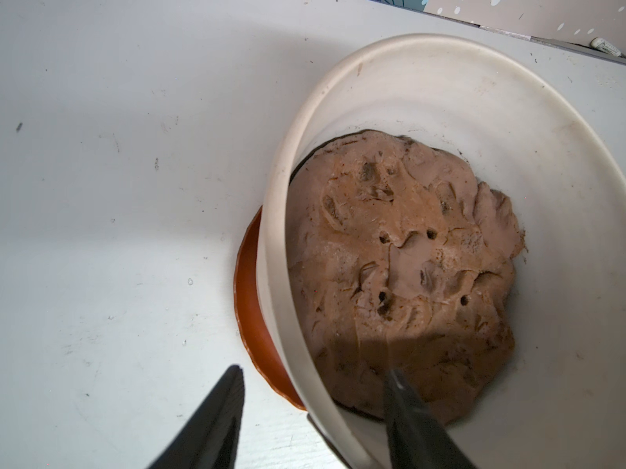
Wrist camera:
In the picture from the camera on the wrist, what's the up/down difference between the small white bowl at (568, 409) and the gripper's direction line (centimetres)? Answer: 5.3 centimeters down relative to the gripper axis.
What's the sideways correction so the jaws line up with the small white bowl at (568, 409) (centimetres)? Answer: 13.2 centimeters right, more or less.
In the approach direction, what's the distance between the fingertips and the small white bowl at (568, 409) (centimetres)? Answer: It's 2.0 centimeters.
